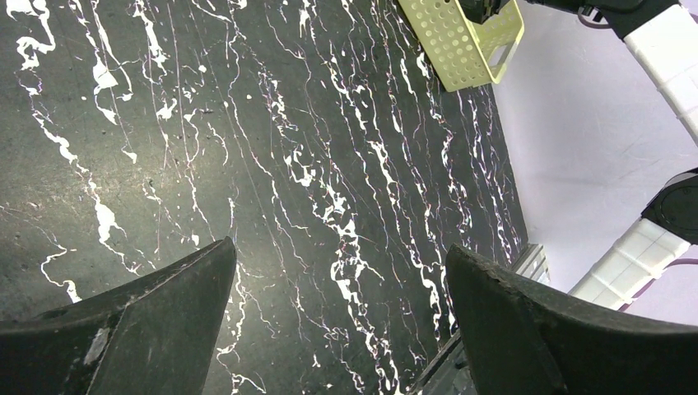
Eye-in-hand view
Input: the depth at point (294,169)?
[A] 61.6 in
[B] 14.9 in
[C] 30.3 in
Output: [B] 14.9 in
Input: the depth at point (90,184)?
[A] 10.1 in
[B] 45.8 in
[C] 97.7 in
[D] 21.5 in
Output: [A] 10.1 in
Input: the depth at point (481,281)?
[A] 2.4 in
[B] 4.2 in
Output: [B] 4.2 in
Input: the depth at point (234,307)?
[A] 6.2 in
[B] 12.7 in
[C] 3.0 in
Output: [B] 12.7 in
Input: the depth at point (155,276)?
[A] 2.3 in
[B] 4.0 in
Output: [B] 4.0 in
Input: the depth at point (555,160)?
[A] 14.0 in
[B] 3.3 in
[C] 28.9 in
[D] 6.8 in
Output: [C] 28.9 in
